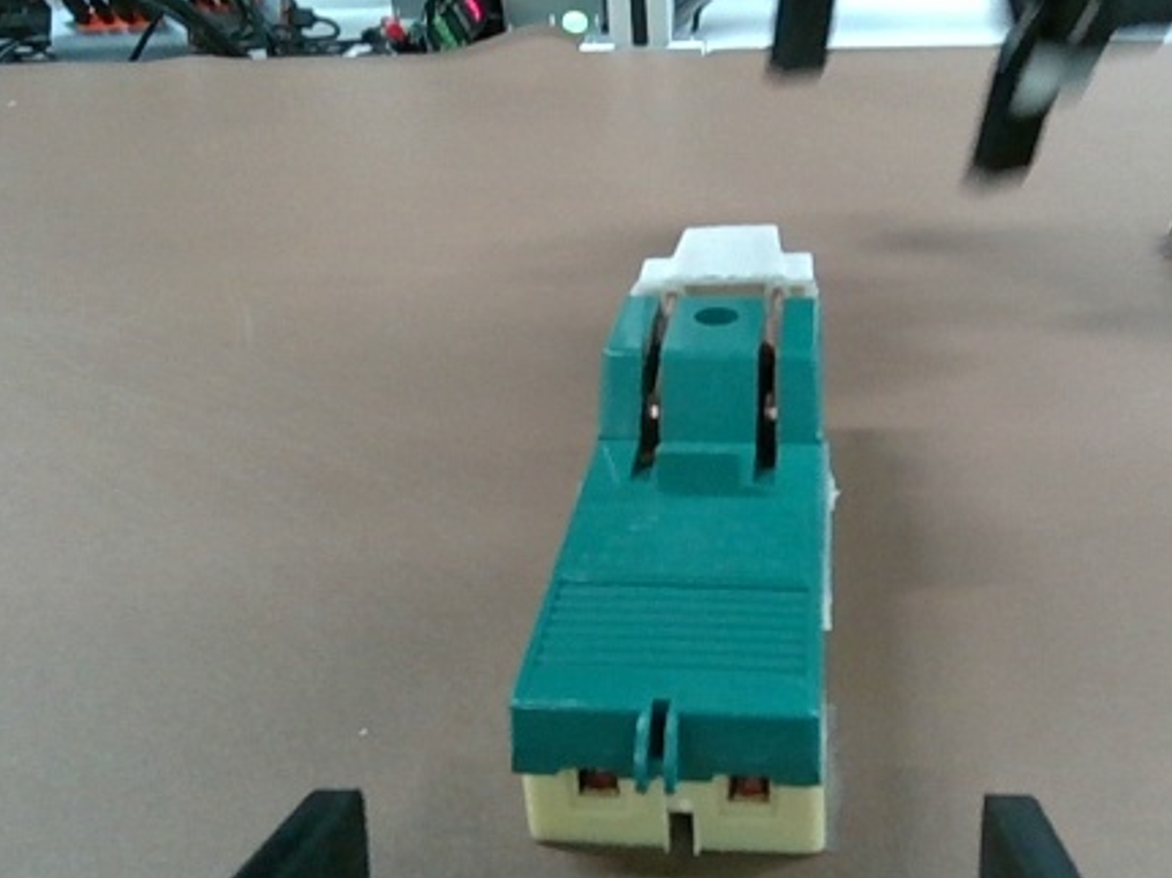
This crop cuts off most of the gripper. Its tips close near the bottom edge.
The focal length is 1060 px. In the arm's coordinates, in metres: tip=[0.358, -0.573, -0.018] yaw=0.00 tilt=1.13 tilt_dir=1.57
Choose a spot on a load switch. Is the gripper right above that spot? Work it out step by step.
Load switch: at (689, 585)
Where the gripper would land: (671, 858)
Gap right in the image ≈ 0.004 m
Gap up in the image ≈ 0.021 m
Image right, in the arm's axes = (cos(yaw), sin(yaw)) = (cos(0.00), sin(0.00)) = (1.000, 0.000)
Image up, in the arm's axes = (-sin(yaw), cos(yaw)) = (0.000, 1.000)
Move = gap right * image right + gap up * image up = 0.004 * (1.000, 0.000) + 0.021 * (0.000, 1.000) = (0.004, 0.021) m
Goal = tip + move = (0.358, -0.573) + (0.004, 0.021) = (0.362, -0.552) m
Length of the move = sqrt(0.004^2 + 0.021^2) = 0.021 m
Lined up (within 0.02 m)? 0.021 >= 0.02, so no
